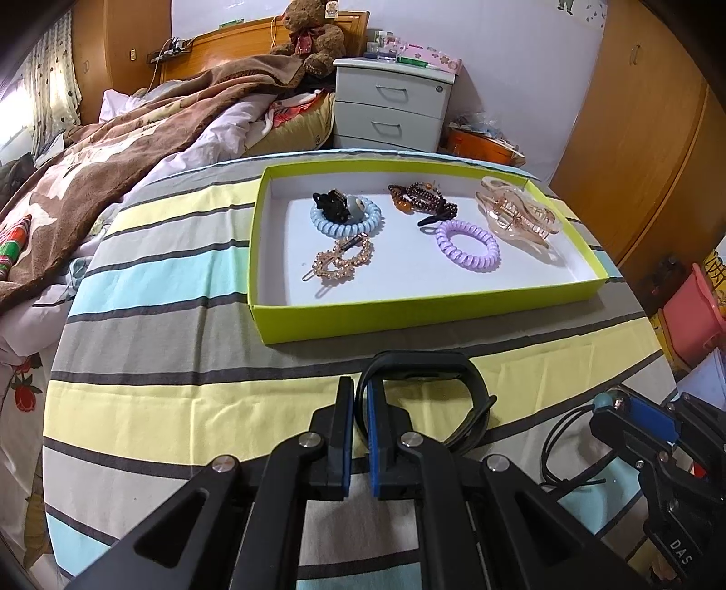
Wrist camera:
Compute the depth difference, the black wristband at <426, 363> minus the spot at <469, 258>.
-6.5 cm.

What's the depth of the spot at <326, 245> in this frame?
19.0 cm.

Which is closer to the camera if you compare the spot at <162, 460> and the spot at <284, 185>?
The spot at <162, 460>.

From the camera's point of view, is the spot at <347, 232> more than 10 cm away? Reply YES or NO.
YES.

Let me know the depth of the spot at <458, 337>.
15.9 cm.

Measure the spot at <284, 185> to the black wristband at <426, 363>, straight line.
18.5 cm.

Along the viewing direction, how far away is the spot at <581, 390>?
14.2 cm.

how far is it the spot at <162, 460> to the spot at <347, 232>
18.5 cm.

